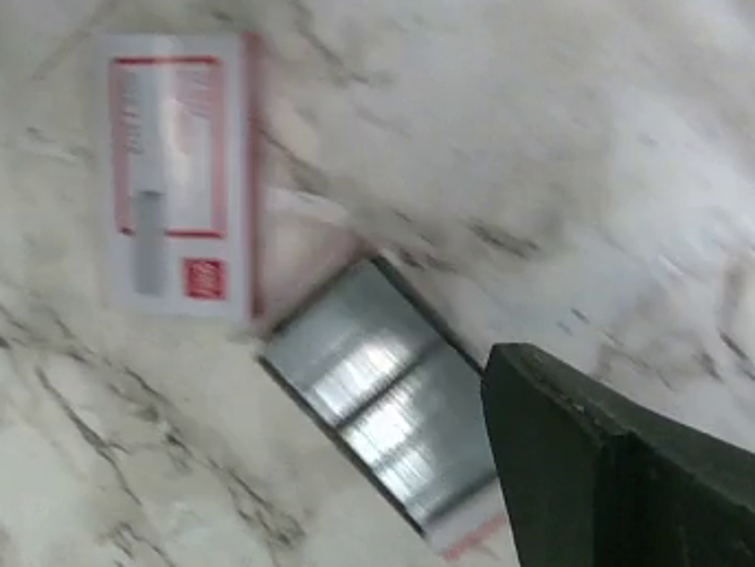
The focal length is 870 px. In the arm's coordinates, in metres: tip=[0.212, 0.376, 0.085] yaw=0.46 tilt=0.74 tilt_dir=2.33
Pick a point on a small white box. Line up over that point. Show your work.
Small white box: at (178, 95)
Spot straight below the gripper: (309, 277)
Error right in the picture ~ -0.031 m
Error up in the picture ~ 0.044 m
Picture right, in the arm's axes = (cos(yaw), sin(yaw)) = (cos(0.46), sin(0.46)) = (0.896, 0.444)
Picture up, in the arm's axes = (-sin(yaw), cos(yaw)) = (-0.444, 0.896)
Move = error right * picture right + error up * picture up = -0.031 * (0.896, 0.444) + 0.044 * (-0.444, 0.896) = (-0.047, 0.026) m
Target = tip + move = (0.212, 0.376) + (-0.047, 0.026) = (0.165, 0.402) m
Length of the move = sqrt((-0.047)**2 + 0.026**2) = 0.054 m
Lined up before the move (within 0.02 m)? 0.054 >= 0.02, so no
